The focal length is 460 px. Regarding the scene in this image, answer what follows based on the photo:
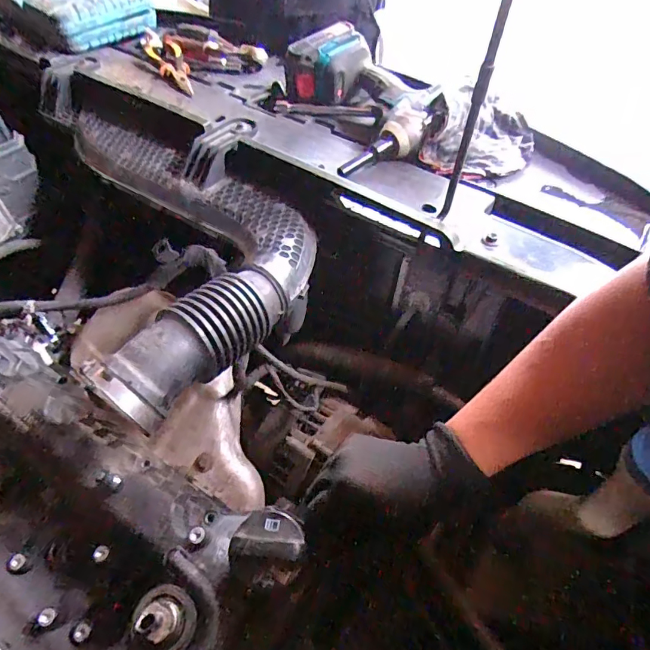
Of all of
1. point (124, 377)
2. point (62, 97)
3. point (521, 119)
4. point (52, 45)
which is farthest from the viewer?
point (52, 45)

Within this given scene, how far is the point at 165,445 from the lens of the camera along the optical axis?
18.94 inches

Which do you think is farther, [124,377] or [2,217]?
[2,217]

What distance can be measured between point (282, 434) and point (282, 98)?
18.41 inches

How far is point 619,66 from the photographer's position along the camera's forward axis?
436 mm

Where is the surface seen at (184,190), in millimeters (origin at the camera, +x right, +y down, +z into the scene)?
(-168, -162, 558)

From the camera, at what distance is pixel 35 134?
2.258ft

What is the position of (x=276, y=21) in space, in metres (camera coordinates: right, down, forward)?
(-0.114, -0.712, 1.089)

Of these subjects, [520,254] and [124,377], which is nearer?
[124,377]

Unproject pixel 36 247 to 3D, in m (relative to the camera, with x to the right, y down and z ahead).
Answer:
(-0.454, -0.122, 0.731)

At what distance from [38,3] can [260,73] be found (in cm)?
34.9

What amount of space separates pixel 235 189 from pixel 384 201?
189 millimetres

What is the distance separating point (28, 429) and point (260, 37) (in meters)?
1.10

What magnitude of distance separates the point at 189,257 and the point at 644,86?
1.585ft

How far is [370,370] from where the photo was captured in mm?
616

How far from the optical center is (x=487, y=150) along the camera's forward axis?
57.4cm

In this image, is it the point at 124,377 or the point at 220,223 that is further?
the point at 220,223

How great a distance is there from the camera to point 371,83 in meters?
0.61

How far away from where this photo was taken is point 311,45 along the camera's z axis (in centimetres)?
61.3

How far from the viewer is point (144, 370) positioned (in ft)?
1.14

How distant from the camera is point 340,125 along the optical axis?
0.62 meters

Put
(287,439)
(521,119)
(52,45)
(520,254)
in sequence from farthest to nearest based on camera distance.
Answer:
1. (52,45)
2. (521,119)
3. (287,439)
4. (520,254)
